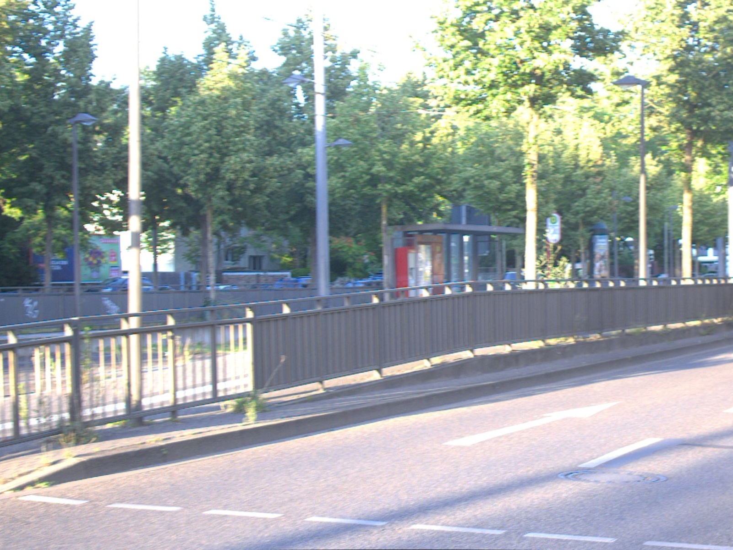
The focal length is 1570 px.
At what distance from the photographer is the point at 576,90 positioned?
78.9ft

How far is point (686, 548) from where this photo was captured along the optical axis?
8.75 meters

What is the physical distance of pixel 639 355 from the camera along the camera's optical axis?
82.1 ft

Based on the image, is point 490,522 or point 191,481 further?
point 191,481

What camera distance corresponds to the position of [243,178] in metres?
36.4

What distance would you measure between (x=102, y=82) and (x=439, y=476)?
41.8m

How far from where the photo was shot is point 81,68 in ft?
169

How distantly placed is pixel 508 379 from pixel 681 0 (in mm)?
14601

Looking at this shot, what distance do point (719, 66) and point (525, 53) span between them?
31.7 ft

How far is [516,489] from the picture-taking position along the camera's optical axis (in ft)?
36.1

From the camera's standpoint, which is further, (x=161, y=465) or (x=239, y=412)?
(x=239, y=412)

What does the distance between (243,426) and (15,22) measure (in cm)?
1717

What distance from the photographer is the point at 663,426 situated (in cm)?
1539

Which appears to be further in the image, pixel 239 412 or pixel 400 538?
pixel 239 412

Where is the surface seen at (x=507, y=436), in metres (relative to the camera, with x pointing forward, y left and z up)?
(14.33, -1.29, -1.46)

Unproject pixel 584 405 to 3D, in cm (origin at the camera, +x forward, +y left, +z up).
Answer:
(1781, -247, -147)

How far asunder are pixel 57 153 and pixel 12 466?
41.6 metres

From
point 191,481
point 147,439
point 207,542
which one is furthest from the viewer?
point 147,439

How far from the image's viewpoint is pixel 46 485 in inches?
423

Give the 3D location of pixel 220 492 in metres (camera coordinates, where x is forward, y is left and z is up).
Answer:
(11.00, 1.02, -1.51)

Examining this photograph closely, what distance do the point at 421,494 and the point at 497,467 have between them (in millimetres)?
1592

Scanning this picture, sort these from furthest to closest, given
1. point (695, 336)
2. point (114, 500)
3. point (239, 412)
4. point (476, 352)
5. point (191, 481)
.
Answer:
point (695, 336)
point (476, 352)
point (239, 412)
point (191, 481)
point (114, 500)

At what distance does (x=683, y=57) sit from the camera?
3136 cm
